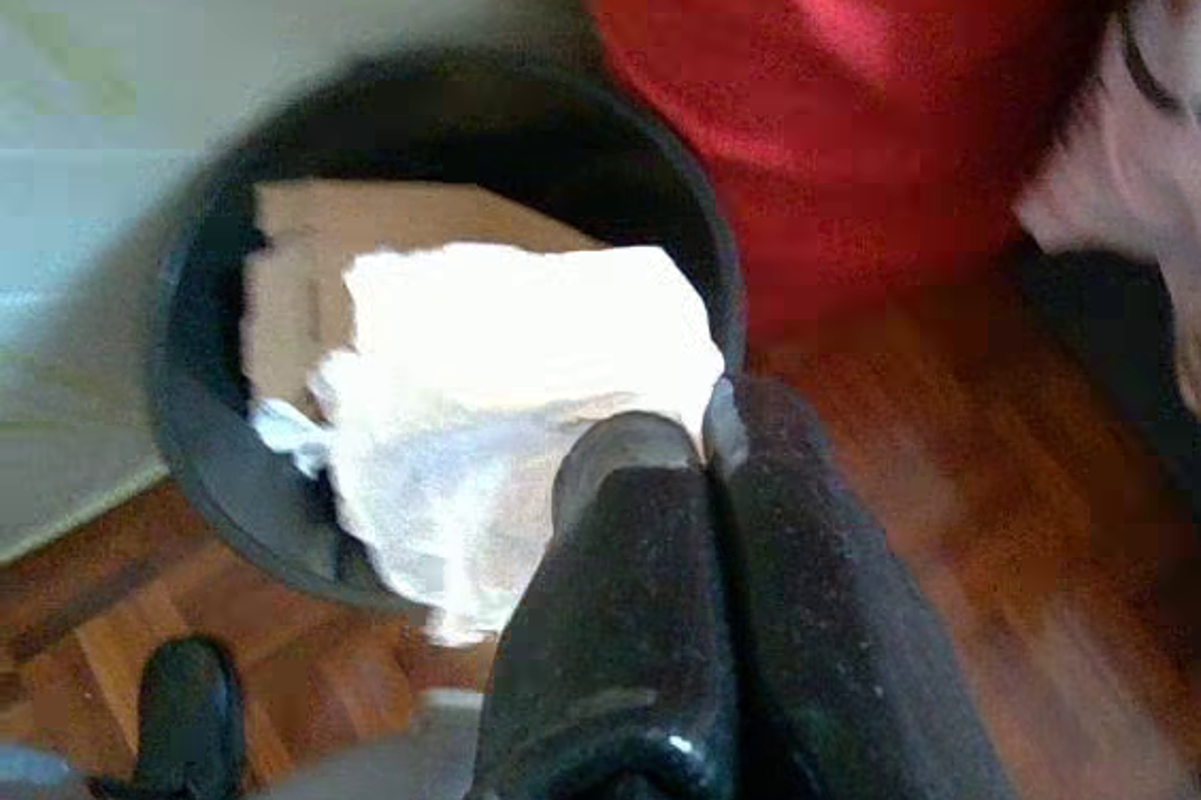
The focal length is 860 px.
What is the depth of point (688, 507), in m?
0.068
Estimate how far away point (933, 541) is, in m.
0.683
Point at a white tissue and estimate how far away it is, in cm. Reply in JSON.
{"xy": [495, 350], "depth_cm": 10.7}
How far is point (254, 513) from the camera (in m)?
0.400
